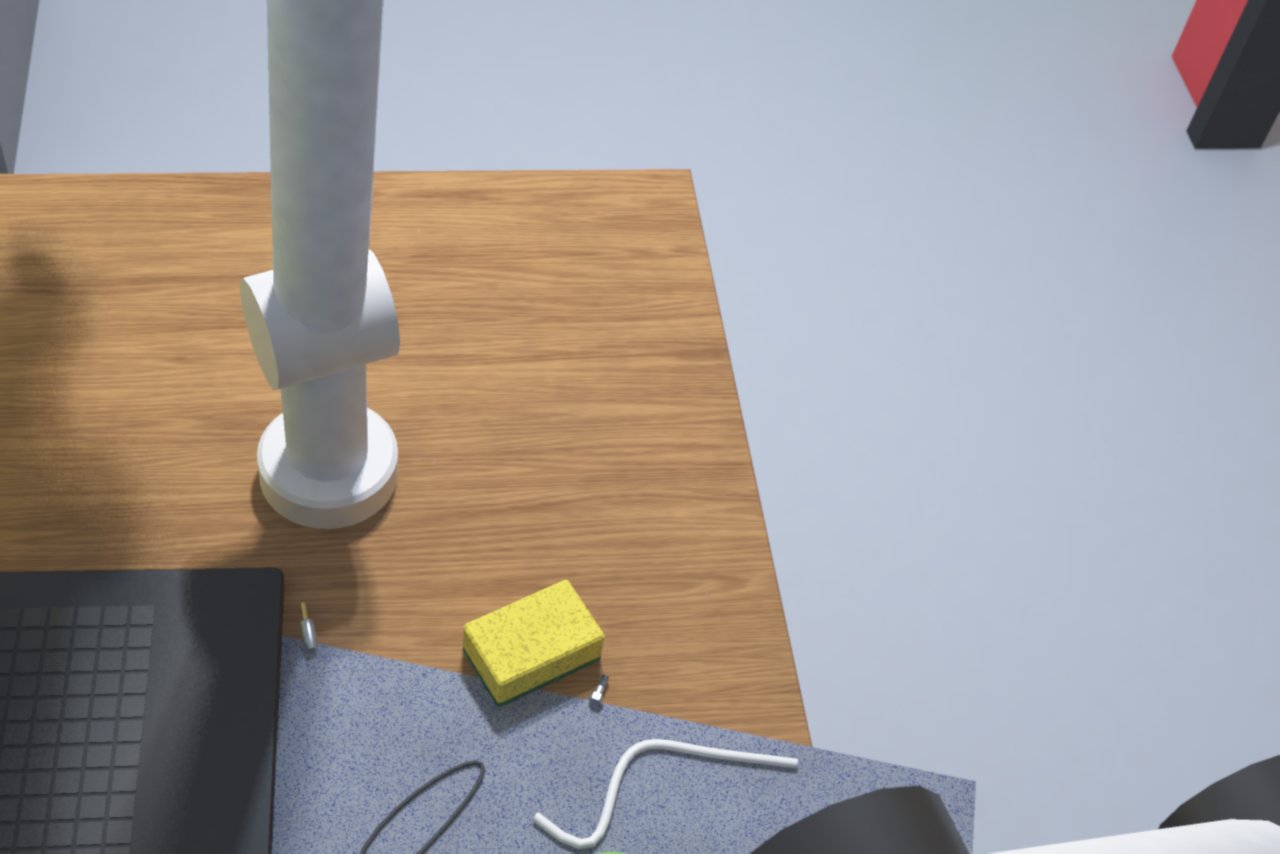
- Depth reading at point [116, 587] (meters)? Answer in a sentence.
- The depth is 1.24 metres.
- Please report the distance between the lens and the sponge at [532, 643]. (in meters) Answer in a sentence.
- The sponge at [532, 643] sits about 1.22 metres away.
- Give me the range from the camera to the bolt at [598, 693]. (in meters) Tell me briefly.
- Estimated at 1.23 metres.
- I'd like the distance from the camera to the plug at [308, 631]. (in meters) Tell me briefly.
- Estimated at 1.24 metres.
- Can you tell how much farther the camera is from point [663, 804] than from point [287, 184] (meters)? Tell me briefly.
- Close to 0.16 metres.
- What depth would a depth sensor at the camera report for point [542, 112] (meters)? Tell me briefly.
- Looks like 2.56 metres.
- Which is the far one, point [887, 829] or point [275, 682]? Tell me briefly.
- Probably point [275, 682].
